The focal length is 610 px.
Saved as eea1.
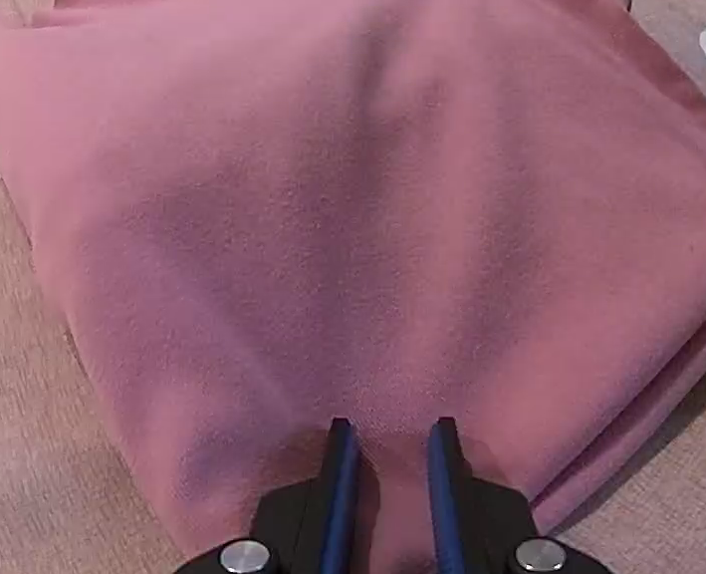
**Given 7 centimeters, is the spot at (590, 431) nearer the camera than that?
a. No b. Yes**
a

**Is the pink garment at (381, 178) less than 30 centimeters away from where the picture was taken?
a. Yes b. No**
a

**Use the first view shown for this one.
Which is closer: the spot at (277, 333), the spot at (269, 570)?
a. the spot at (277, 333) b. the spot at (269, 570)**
b

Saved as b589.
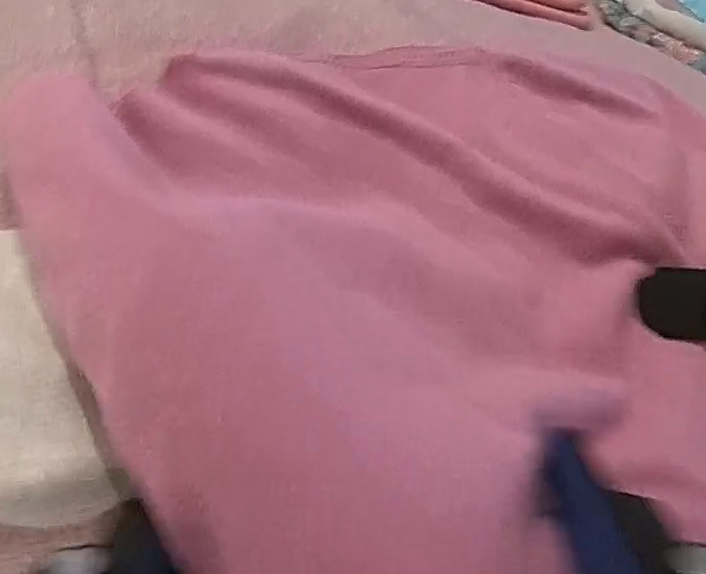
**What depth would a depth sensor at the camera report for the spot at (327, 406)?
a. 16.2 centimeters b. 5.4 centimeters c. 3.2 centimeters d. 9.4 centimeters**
d

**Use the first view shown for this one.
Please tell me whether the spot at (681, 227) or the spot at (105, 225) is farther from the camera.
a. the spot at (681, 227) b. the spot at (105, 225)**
a

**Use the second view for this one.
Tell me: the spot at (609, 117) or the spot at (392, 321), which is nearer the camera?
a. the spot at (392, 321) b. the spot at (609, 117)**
a

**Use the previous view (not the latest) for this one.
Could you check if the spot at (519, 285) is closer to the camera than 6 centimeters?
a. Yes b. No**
b

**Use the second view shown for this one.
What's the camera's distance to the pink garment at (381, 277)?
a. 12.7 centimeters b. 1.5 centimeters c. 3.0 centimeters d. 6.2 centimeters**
a

